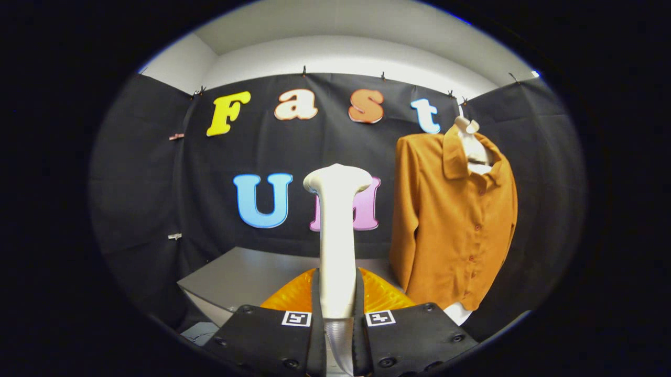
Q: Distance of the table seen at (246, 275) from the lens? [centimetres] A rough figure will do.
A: About 36 cm.
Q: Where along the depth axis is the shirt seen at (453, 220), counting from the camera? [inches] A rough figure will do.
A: About 13 in.
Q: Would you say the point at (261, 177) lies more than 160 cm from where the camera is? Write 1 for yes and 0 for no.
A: 0
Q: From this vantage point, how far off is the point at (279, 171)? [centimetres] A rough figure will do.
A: About 82 cm.
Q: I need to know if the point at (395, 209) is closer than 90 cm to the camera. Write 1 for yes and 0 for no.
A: 1
